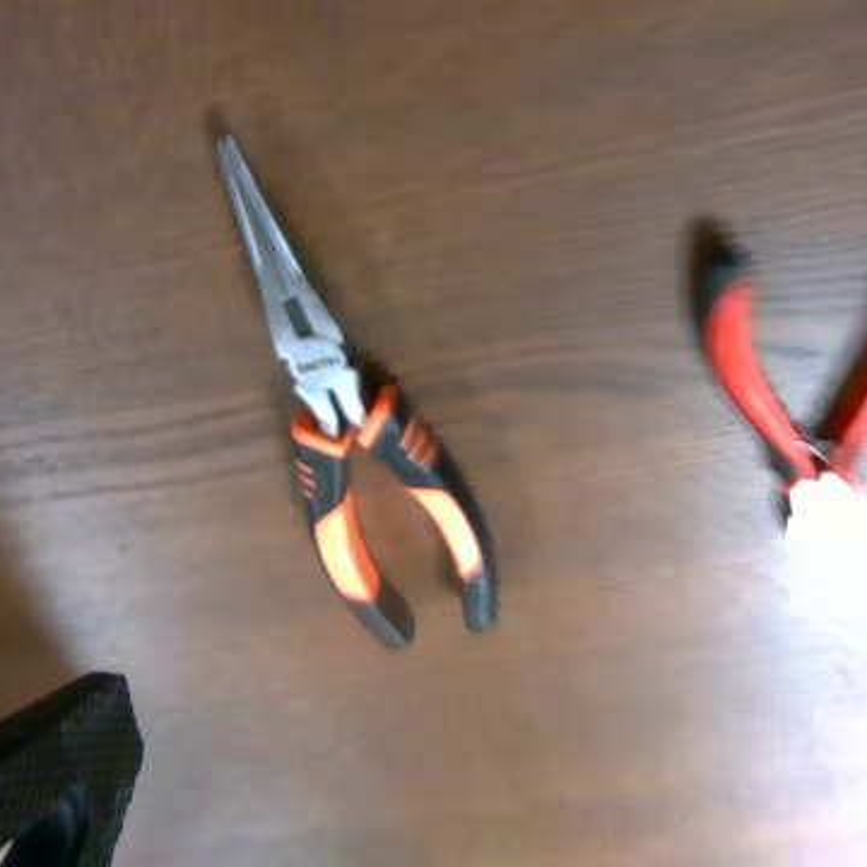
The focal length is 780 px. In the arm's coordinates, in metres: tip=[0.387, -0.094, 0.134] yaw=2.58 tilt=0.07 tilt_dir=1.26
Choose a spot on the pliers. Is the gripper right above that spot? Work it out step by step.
Pliers: pixel (335, 425)
Spot straight below the gripper: (507, 309)
Gap right in the image ≈ -0.050 m
Gap up in the image ≈ -0.030 m
Image right, in the arm's axes = (cos(yaw), sin(yaw)) = (cos(2.58), sin(2.58)) = (-0.846, 0.533)
Image up, in the arm's axes = (-sin(yaw), cos(yaw)) = (-0.533, -0.846)
Move = gap right × image right + gap up × image up = -0.050 × (-0.846, 0.533) + (-0.030) × (-0.533, -0.846) = (0.058, -0.001) m
New position = tip + move = (0.387, -0.094) + (0.058, -0.001) = (0.445, -0.095) m
Distance to move = √(0.058² + (-0.001)²) = 0.058 m
Lined up (within 0.02 m)? 0.058 ≥ 0.02, so no
